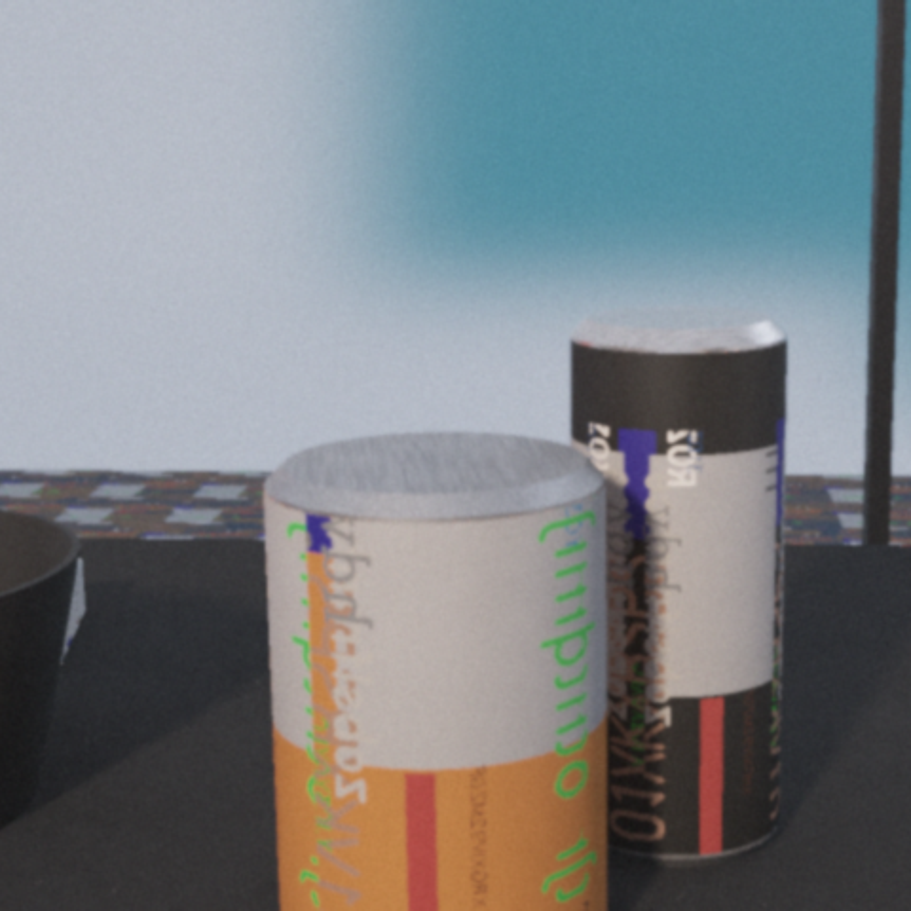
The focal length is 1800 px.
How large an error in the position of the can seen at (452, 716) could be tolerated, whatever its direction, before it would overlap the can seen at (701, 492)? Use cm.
1.5
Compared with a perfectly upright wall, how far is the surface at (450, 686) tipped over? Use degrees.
0
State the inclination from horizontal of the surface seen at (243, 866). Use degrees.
0
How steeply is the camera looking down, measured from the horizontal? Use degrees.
12
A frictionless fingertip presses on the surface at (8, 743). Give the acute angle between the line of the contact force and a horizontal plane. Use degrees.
14
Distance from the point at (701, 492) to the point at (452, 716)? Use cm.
9.1
